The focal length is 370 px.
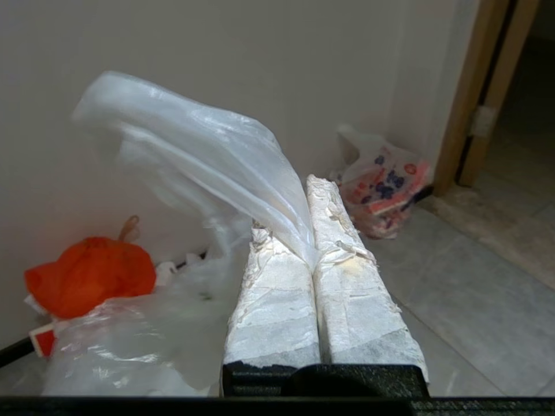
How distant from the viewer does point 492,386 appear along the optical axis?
827 millimetres

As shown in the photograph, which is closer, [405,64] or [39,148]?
[39,148]

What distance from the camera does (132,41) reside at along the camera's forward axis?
2.296ft

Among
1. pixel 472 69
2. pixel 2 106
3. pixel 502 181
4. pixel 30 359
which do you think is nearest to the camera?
pixel 2 106

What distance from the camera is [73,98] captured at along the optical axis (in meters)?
0.687

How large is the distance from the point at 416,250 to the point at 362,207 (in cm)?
21.2

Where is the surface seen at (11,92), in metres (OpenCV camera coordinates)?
(-0.459, -0.200, 0.634)

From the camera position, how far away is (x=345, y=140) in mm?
1190

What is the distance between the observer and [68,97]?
68.8 centimetres

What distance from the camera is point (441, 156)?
49.04 inches

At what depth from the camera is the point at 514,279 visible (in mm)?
1052

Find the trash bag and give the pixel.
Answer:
(198, 144)

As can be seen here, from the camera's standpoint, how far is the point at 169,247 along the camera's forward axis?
3.349ft

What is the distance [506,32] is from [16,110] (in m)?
1.193

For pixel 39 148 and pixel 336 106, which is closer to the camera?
pixel 39 148

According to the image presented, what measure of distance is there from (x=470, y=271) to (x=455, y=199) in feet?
1.101

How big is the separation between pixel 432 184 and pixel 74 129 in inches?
44.09

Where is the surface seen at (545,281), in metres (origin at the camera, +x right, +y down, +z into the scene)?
(0.736, 0.203, 1.041)
